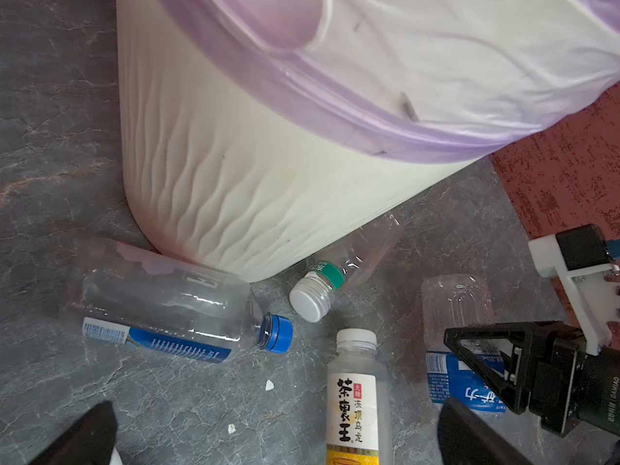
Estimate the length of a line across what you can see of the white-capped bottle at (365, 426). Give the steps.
True span ≈ 5.5 cm
Endpoints: (326, 426), (390, 426)
Apparent span = 390 − 326 = 64 px
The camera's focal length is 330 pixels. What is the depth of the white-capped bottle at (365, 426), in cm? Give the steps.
Depth = focal length × true span ÷ apparent span = 330 × 5.5 ÷ 64 = 28.4 cm
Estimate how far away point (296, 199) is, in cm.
17.5
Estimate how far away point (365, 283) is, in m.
0.412
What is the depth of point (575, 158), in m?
0.616
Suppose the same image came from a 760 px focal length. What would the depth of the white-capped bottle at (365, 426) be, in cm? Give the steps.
Depth = focal length × true span ÷ apparent span = 760 × 5.5 ÷ 64 = 65.3 cm
